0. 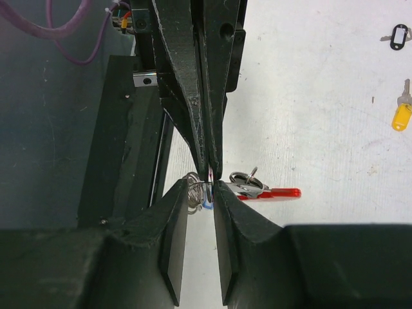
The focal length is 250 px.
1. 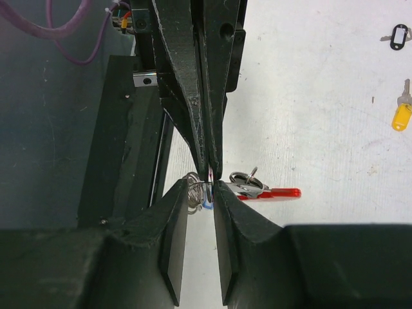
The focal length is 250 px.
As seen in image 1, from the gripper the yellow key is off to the right.
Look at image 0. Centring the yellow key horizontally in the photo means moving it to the left.
